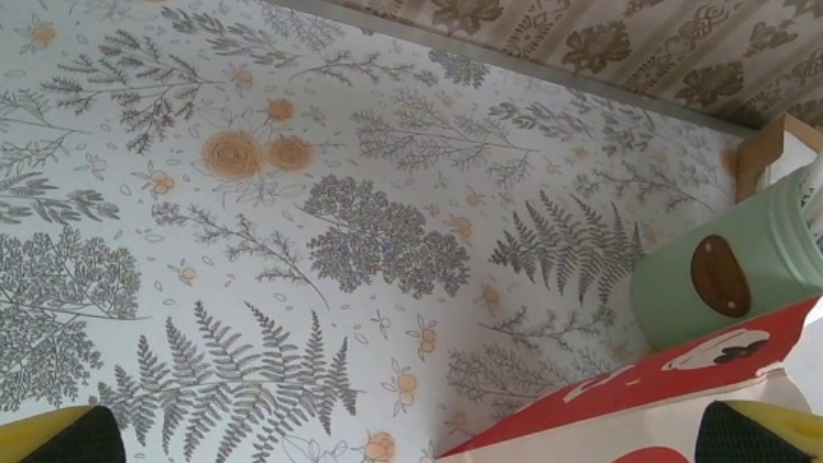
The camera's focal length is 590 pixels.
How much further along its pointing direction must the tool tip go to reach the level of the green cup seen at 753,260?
Approx. 10.2 in.

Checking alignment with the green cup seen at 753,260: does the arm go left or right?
Right, that's it.

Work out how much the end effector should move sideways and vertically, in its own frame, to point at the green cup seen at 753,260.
It's 9.0 in to the right and 4.7 in down.

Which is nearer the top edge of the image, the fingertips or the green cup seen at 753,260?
The green cup seen at 753,260 is nearer the top of the image than the fingertips.

